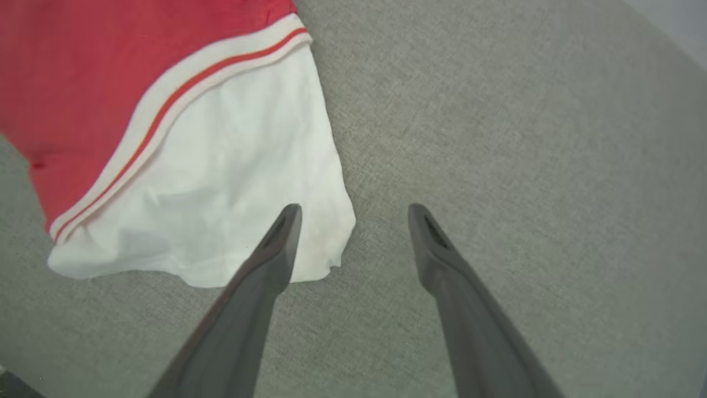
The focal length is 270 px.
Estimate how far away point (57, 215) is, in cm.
13.0
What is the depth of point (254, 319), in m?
0.067
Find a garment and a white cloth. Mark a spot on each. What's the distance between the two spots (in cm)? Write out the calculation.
Garment: at (165, 122), depth ~ 13.8 cm
White cloth: at (244, 161), depth ~ 14.2 cm
Gap in the image plane ~ 4.5 cm
Depth gap = 14.2 - 13.8 = 0.4 cm
Distance = sqrt(gap in the image plane**2 + depth gap**2) = sqrt(4.5**2 + 0.4**2) = 4.5 cm
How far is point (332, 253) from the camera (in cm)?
14.9
